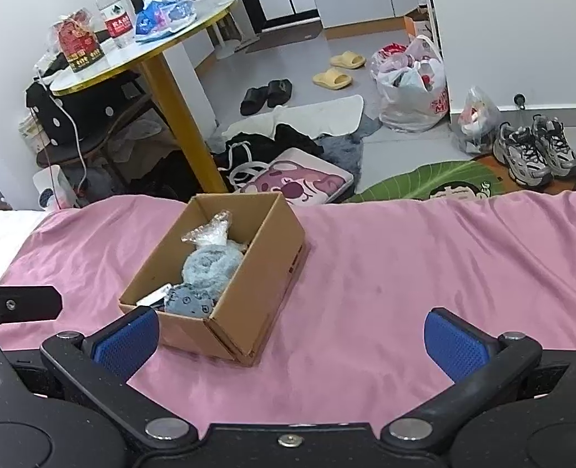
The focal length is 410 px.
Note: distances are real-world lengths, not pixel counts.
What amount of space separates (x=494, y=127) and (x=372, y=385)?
107.1 cm

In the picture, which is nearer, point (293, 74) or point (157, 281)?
point (157, 281)

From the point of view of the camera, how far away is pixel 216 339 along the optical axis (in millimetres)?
400

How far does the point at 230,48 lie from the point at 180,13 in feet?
7.429

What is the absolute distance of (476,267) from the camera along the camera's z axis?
433mm

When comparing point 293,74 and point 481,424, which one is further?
point 293,74

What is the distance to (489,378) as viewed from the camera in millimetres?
71

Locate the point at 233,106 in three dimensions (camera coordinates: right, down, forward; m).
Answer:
(-0.283, -0.660, 2.080)

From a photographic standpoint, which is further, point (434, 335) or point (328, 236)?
point (328, 236)

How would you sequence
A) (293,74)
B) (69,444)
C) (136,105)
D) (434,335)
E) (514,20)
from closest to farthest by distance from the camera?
(69,444)
(434,335)
(514,20)
(136,105)
(293,74)

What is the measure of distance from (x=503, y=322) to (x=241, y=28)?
10.096 feet

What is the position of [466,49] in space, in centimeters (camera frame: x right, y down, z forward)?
(58.5, -59.8, 116.9)

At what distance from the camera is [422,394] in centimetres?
35.1

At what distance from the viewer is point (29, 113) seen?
1.374 meters

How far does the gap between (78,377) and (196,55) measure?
2941mm

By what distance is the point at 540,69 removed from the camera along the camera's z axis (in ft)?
3.618

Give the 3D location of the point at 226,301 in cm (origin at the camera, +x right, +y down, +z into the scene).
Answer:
(-6.0, 6.6, 40.0)

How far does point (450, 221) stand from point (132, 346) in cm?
45.8

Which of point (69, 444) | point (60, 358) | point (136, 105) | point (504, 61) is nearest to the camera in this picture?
point (69, 444)

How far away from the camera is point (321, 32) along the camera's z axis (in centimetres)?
254.0

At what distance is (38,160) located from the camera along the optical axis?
139.4 centimetres

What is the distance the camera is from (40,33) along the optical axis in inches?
51.45

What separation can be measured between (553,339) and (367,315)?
0.671 ft
